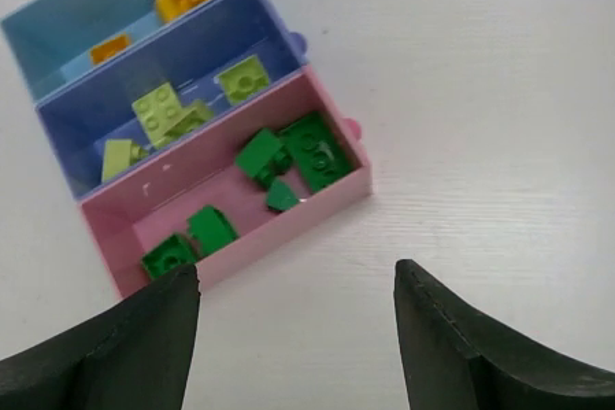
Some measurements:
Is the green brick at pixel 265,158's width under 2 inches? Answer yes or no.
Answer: yes
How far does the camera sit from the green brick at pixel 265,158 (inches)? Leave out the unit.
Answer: 14.2
